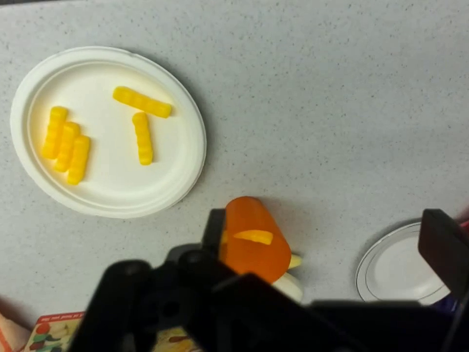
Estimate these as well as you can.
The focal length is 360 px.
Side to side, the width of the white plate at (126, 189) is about 7 inches.
